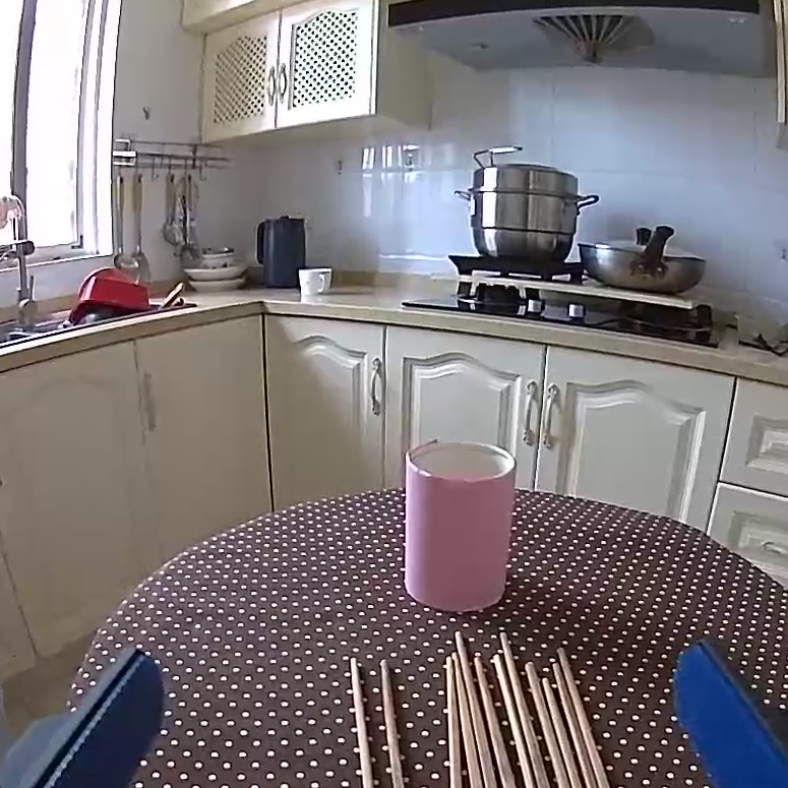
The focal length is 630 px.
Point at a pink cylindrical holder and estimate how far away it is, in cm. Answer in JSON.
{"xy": [458, 527], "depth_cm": 44.8}
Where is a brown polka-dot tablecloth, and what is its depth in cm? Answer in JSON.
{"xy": [259, 607], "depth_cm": 47.0}
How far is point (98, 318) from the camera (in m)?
1.43
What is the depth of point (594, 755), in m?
0.33
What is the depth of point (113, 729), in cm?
8.9
